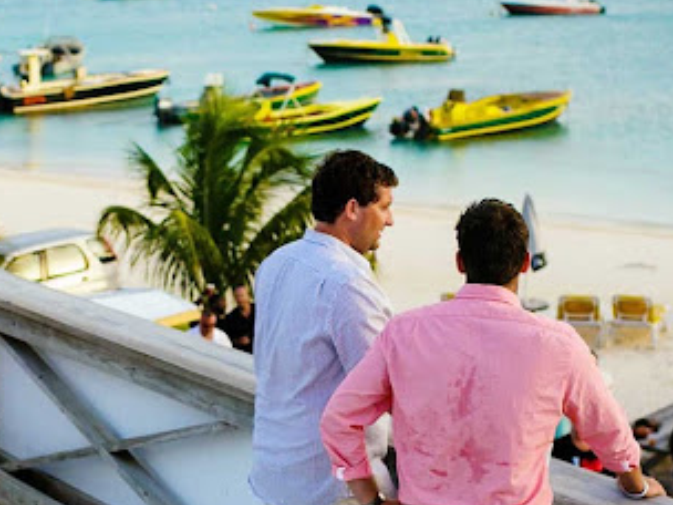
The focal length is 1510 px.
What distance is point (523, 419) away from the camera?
9.72 ft

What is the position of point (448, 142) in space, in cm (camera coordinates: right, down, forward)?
(322, -316, 4467)

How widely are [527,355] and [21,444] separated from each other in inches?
120

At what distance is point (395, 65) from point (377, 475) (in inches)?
2594

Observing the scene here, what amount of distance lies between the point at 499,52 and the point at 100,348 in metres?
74.8

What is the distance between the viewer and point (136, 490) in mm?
4628

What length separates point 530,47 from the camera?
80.0m

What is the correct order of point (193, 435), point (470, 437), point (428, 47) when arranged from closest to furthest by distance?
point (470, 437), point (193, 435), point (428, 47)

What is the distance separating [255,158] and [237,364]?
40.2ft

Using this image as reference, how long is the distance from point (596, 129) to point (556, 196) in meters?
12.9

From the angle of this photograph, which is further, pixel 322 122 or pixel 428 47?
pixel 428 47

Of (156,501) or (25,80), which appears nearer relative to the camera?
(156,501)

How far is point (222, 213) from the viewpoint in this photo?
642 inches

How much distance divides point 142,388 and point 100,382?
1.30ft

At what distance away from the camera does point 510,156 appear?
143 ft

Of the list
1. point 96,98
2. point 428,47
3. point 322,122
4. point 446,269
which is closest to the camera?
point 446,269

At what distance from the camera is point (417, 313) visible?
3004 mm

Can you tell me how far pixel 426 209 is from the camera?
3465cm

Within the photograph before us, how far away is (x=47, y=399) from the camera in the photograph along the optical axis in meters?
5.32

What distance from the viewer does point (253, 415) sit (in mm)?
3979

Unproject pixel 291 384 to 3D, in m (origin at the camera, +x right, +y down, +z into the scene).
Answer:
(-0.10, 0.30, 3.44)

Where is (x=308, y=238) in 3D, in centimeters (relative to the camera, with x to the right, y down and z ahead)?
(-6, -3, 343)

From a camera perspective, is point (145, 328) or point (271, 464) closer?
point (271, 464)
